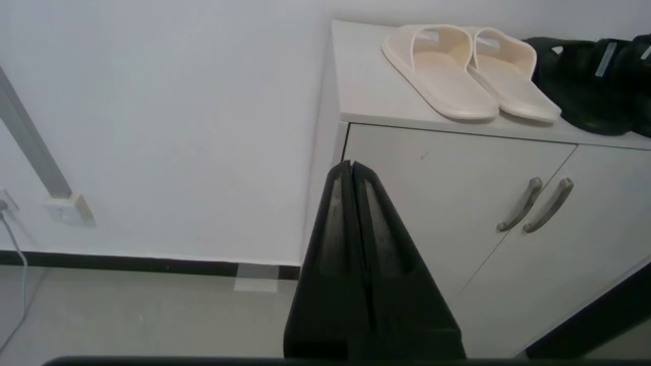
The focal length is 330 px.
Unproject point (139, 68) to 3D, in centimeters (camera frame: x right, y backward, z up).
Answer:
(-28.4, -50.6, 18.1)

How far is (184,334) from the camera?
0.76 m

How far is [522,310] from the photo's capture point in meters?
0.55

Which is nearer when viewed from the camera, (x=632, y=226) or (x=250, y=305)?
(x=632, y=226)

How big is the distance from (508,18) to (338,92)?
36.5cm

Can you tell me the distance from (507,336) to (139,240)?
79.9 cm

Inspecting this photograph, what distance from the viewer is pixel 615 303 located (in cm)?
60.3

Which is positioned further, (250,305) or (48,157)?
(250,305)

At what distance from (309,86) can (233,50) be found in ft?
0.41

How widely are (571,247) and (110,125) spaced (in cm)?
73.2

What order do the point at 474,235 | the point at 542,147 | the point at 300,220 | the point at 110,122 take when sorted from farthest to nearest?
the point at 300,220 > the point at 110,122 > the point at 474,235 > the point at 542,147

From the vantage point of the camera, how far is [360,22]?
476 mm

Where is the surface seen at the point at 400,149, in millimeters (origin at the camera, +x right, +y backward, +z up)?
(71, -314, 34)

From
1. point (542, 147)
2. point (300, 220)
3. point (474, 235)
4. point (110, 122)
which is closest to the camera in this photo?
point (542, 147)

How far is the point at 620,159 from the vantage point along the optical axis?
1.131 feet

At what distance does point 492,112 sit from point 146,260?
80.3 centimetres

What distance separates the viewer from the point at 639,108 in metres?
0.33

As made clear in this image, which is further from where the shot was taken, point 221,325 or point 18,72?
point 221,325

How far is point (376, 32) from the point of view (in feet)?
1.43

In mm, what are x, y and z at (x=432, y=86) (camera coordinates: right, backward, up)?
(98, -301, 90)

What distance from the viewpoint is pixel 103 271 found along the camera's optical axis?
32.16 inches

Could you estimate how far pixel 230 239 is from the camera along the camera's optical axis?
0.77 metres

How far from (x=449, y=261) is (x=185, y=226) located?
0.55 meters
